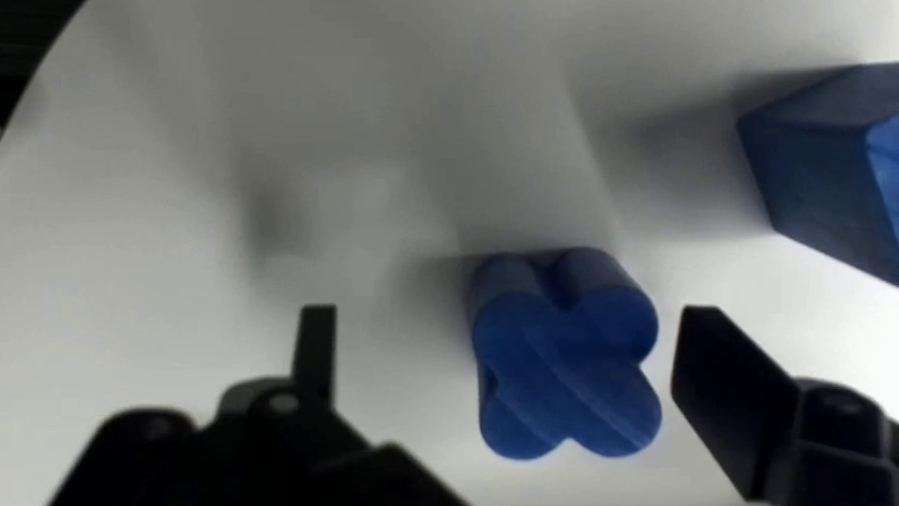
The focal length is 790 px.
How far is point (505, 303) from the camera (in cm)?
16.1
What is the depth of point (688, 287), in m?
0.19
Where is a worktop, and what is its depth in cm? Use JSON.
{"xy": [149, 296], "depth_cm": 21.2}
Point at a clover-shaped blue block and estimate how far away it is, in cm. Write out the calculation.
Position in the image: (567, 371)
Opposite edges: (474, 356), (651, 350)
Span in the image = sqrt((651 - 474)^2 + (356 - 350)^2) = 177 px
Physical span: about 3.5 cm
Distance = focal length * physical span / span in the image = 790 * 3.5 / 177 = 15.6 cm
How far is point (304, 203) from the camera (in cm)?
20.1
